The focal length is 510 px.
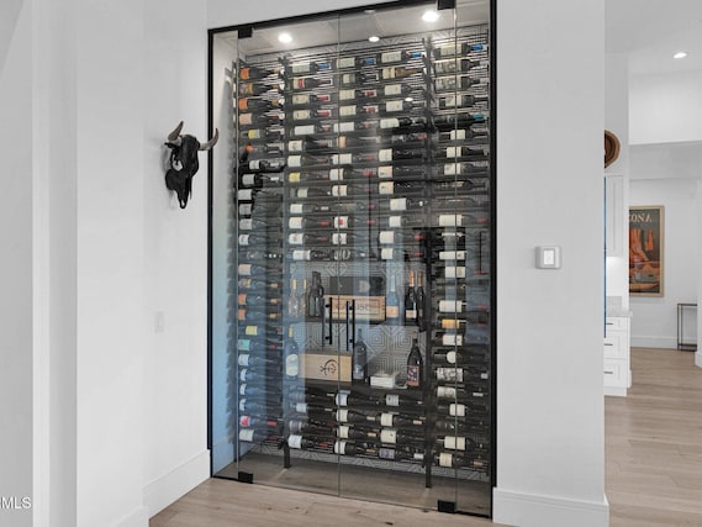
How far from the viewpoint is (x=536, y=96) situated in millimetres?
2611

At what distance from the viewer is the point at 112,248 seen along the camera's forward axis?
2.13m

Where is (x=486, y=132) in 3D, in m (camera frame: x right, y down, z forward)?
(0.73, -0.70, 2.76)

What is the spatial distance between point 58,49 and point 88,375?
1286mm

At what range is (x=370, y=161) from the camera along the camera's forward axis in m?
3.00

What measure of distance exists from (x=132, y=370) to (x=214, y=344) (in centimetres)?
98

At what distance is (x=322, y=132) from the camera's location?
3.07 metres

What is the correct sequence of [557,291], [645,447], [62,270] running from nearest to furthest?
1. [62,270]
2. [557,291]
3. [645,447]

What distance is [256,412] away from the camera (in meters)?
3.24

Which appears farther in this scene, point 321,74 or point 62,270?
point 321,74

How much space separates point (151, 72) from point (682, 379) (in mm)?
6225

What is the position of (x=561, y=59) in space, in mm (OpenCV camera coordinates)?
(1050, -1014, 2575)

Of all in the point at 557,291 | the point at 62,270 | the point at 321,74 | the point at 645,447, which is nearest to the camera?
the point at 62,270

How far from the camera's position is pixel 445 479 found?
9.34 ft

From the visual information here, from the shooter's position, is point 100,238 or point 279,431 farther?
point 279,431

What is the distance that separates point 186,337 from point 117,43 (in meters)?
1.64

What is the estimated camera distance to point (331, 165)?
306cm

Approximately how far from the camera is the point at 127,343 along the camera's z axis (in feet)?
7.28

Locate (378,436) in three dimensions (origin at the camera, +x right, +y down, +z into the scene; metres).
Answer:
(0.16, 1.02, 3.01)

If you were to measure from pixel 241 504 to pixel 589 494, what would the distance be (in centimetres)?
181

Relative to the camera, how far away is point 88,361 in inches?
78.6

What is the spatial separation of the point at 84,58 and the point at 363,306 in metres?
1.85

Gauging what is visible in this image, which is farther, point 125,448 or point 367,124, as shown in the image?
point 367,124
